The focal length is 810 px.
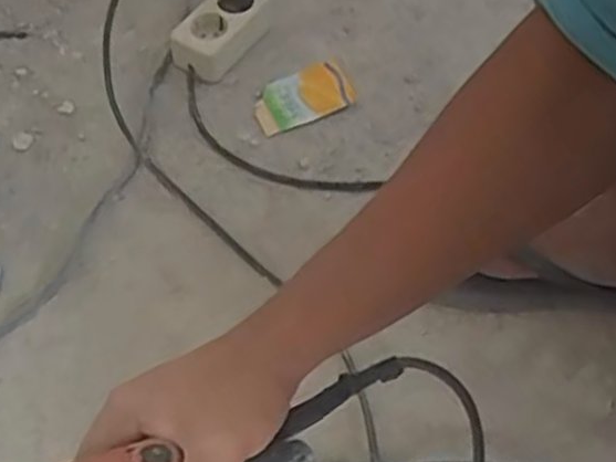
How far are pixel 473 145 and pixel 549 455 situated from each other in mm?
309

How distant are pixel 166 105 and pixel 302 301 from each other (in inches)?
17.14

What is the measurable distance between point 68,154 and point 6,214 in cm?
8.4

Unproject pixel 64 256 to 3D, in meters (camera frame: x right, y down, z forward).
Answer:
(-0.215, 0.023, 0.706)

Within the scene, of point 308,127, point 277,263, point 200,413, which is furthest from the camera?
point 308,127

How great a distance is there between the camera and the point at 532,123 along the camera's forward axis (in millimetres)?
388

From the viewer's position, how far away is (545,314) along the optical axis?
26.33 inches

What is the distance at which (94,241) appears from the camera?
2.346 feet

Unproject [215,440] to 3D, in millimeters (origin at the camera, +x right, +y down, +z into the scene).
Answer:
(-43, 97, 373)

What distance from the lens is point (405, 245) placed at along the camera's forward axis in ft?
1.315

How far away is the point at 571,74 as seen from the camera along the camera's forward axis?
38.9 cm

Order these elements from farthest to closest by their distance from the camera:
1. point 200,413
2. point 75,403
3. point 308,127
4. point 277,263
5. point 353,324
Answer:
point 308,127 → point 277,263 → point 75,403 → point 353,324 → point 200,413

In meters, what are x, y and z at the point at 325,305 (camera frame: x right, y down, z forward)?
(0.009, 0.037, 0.403)

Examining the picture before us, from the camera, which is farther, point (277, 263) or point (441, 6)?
point (441, 6)

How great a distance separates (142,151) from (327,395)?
0.368 meters

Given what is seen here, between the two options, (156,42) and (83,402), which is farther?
(156,42)

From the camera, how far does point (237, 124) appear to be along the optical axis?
0.784 meters

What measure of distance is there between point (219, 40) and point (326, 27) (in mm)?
122

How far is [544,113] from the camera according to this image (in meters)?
0.388

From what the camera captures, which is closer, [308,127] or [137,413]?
[137,413]

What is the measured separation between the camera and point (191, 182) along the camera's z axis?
74.1cm

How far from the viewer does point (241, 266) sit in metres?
0.698

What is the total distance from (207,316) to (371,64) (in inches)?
12.45
